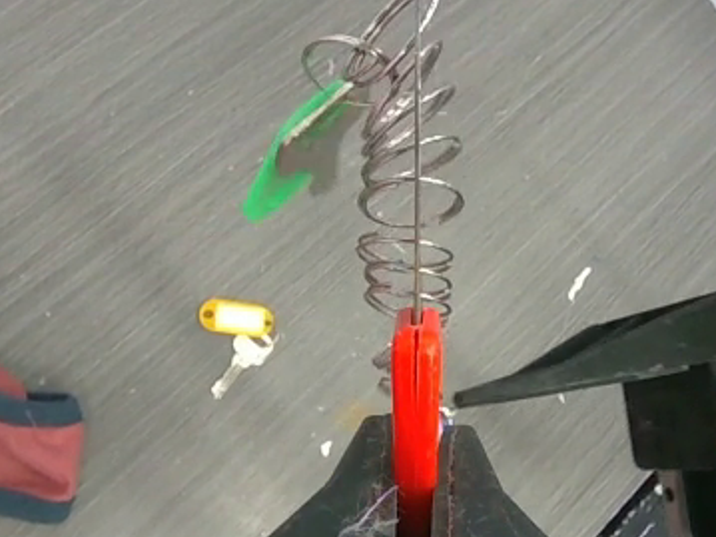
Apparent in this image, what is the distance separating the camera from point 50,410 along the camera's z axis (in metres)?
0.46

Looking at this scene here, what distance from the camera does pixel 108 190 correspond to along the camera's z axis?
1.734ft

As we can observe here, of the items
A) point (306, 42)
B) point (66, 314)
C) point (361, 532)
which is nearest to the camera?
point (361, 532)

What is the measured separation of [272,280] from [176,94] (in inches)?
5.52

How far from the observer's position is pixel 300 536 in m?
0.09

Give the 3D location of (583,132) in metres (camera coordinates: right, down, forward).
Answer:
(0.181, -0.108, 0.626)

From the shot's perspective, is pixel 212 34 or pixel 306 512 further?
pixel 212 34

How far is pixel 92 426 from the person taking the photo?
0.50 m

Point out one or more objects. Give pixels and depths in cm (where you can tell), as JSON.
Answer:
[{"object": "yellow key", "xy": [234, 320], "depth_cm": 52.5}, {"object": "green key", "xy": [276, 184]}]

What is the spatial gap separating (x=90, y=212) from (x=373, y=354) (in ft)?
0.68

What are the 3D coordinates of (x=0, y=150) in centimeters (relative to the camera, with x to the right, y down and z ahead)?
(-22.3, -7.2, 51.7)

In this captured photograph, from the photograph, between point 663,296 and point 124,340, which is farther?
point 663,296

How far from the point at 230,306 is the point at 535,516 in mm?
266

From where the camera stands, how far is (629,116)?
2.100 feet

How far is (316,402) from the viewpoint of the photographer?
532 mm

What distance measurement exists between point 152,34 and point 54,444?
278 millimetres

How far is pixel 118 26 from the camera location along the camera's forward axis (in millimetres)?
552

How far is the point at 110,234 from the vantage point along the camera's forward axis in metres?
0.52
